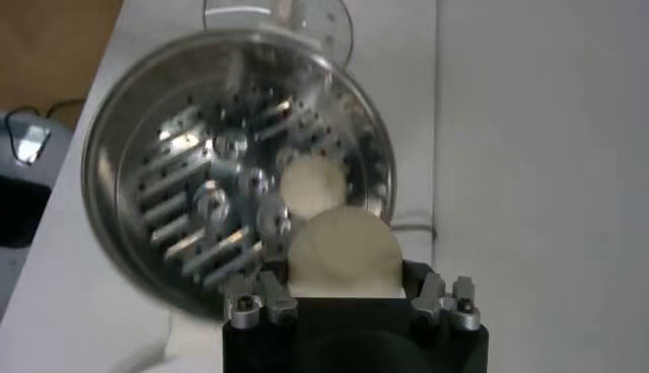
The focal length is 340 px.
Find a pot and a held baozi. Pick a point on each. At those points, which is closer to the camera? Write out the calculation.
Pot: pixel (153, 132), depth: about 37.2 cm
Held baozi: pixel (344, 253), depth: about 22.7 cm
Depths: 22.7 < 37.2
Answer: held baozi
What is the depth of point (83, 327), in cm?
43.5
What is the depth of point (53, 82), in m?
1.17
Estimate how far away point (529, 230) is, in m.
0.41
